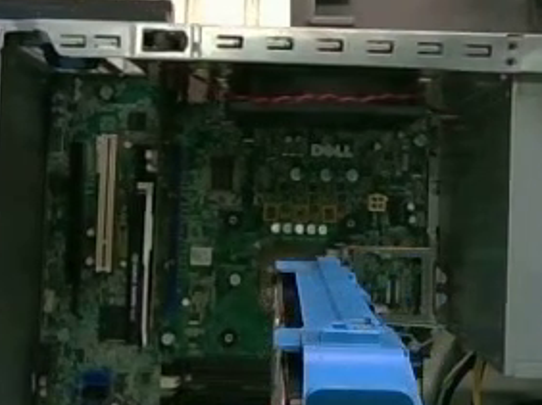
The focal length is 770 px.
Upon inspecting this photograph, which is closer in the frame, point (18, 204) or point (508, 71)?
point (508, 71)

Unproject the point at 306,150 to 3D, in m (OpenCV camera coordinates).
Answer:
(0.023, -0.034, 0.487)

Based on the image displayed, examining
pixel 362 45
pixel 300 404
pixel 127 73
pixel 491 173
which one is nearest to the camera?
pixel 300 404

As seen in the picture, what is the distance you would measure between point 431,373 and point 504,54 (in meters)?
0.24

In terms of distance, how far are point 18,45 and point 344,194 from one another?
221 millimetres

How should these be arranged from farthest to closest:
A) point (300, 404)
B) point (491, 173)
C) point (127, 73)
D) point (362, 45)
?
point (127, 73), point (491, 173), point (362, 45), point (300, 404)

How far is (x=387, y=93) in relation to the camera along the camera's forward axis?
1.130 ft

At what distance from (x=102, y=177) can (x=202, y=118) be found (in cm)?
7.3

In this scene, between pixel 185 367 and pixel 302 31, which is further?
pixel 185 367

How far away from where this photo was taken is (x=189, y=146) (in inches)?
19.22

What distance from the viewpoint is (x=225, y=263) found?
489 millimetres

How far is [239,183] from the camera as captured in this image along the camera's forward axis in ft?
1.60

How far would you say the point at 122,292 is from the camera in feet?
1.60

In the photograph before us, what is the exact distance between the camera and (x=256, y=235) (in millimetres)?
488

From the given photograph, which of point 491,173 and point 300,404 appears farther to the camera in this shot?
point 491,173

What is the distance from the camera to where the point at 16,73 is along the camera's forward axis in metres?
0.38

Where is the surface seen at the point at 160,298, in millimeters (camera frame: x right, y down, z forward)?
(-62, 54, 435)

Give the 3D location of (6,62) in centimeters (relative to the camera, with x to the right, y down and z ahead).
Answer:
(-12.2, -6.5, 35.2)

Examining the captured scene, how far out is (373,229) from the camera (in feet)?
1.60

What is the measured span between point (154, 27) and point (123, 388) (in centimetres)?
25.2

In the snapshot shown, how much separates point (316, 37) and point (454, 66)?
63 mm

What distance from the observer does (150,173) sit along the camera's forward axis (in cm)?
42.5

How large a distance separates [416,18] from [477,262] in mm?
183
